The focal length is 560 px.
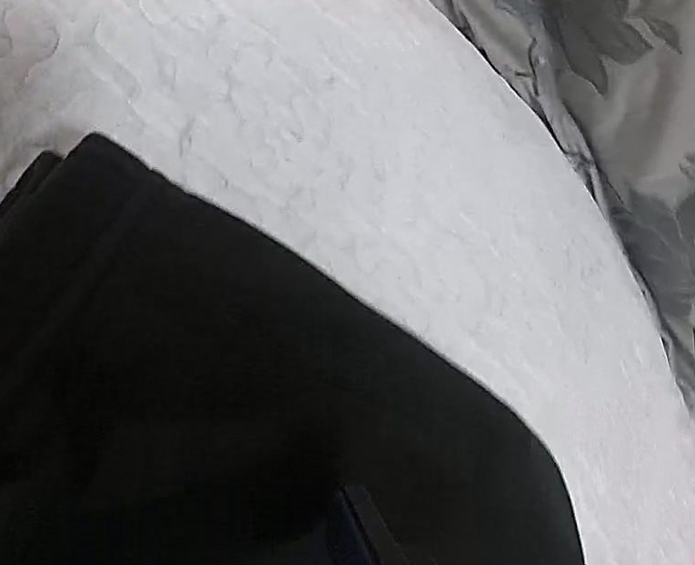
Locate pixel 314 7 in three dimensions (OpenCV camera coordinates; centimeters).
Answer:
(-0.9, -14.2, 26.5)

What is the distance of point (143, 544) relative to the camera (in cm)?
13.4

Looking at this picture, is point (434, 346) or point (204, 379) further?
point (434, 346)

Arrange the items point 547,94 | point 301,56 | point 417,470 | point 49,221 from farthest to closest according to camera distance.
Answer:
point 547,94
point 301,56
point 417,470
point 49,221

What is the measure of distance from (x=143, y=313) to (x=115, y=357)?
1.5 cm

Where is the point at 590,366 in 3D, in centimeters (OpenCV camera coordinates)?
(17.5, 5.2, 36.8)

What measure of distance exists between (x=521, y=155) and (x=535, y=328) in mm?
126

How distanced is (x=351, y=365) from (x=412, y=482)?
0.162 feet

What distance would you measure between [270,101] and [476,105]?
17.9 centimetres

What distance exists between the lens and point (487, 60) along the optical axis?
39.8cm

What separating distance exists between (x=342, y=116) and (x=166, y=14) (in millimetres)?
90

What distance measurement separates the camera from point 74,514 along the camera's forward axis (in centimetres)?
12.4

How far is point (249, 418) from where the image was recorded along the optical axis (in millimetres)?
160

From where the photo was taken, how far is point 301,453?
166mm

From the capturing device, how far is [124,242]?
0.15 m

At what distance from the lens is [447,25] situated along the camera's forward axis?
14.51 inches

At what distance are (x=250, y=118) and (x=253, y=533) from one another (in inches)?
5.96

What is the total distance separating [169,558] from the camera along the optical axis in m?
0.14

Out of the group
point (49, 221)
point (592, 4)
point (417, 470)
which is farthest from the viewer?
point (592, 4)

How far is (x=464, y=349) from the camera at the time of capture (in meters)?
0.27

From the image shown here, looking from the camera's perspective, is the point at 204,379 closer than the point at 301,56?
Yes

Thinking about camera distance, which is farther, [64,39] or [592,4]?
[592,4]

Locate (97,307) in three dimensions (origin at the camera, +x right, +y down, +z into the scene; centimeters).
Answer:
(-6.6, 0.6, 13.9)
